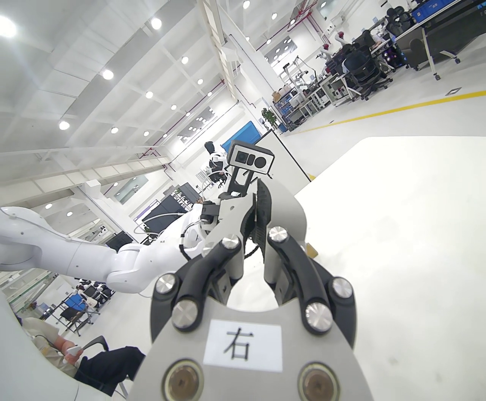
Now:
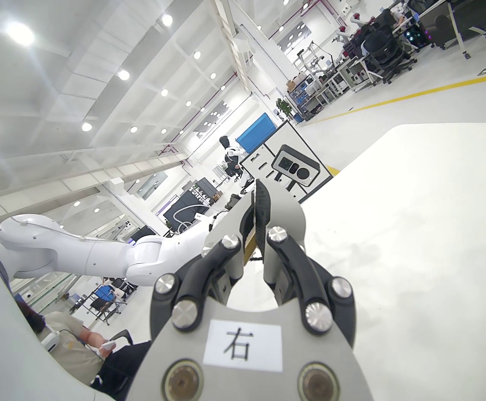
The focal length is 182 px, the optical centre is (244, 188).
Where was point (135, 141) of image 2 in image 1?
[115, 142]
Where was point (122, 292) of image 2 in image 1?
[95, 301]
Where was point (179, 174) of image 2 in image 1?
[160, 178]
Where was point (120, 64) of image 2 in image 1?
[105, 63]
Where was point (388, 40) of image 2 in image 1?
[367, 59]
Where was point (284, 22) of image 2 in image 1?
[272, 35]
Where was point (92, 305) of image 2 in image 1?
[62, 315]
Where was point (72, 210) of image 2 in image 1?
[43, 212]
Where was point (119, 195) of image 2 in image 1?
[94, 199]
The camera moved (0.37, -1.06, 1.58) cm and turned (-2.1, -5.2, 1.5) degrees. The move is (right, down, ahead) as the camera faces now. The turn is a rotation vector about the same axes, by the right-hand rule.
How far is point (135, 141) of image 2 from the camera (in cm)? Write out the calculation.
Match in image 1: (115, 142)
Lens distortion: too large to triangulate
Estimated depth ≈ 547.2 cm
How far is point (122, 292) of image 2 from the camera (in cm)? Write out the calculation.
Match in image 1: (95, 301)
Lens distortion: too large to triangulate
Estimated depth ≈ 459.3 cm
